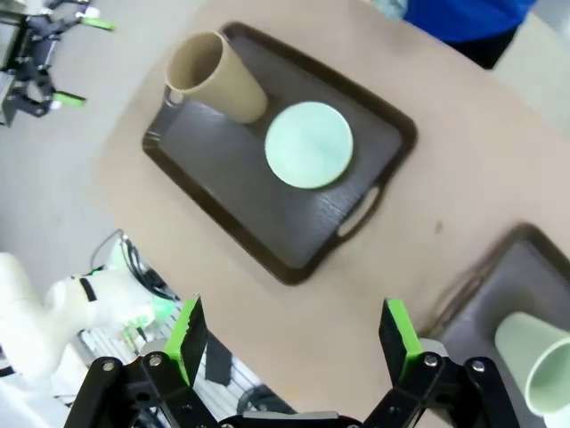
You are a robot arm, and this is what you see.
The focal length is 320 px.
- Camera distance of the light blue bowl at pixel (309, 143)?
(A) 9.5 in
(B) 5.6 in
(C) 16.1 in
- (C)
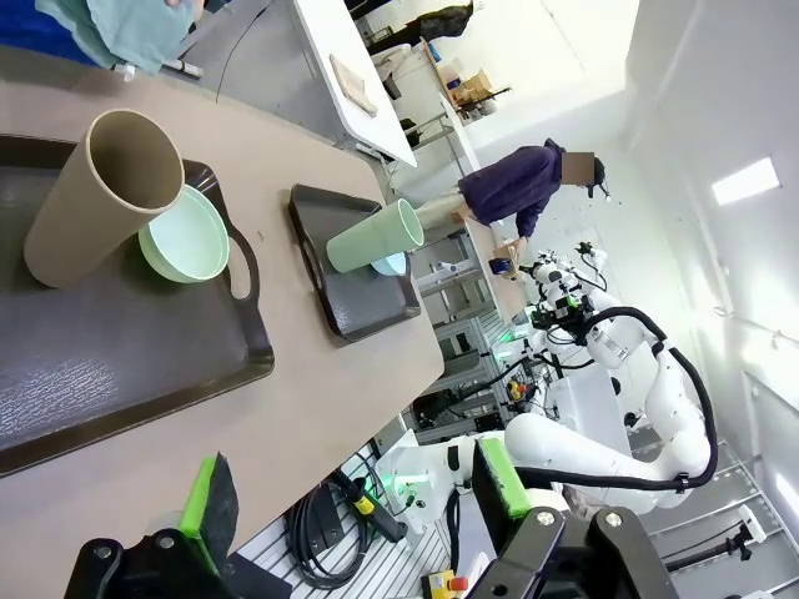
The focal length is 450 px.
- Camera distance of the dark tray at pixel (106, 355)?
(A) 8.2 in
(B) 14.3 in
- (B)
